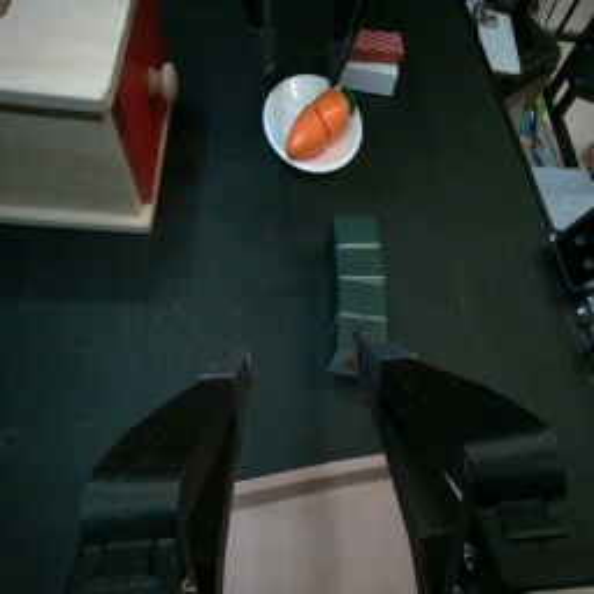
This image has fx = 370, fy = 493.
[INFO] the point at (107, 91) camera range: 22.6 cm
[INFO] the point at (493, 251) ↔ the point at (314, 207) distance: 17.2 cm
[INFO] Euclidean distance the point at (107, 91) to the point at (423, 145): 29.4 cm
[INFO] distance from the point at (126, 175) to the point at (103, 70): 5.9 cm
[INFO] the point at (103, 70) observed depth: 23.1 cm
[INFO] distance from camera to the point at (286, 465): 26.1 cm
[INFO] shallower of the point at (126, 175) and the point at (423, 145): the point at (126, 175)
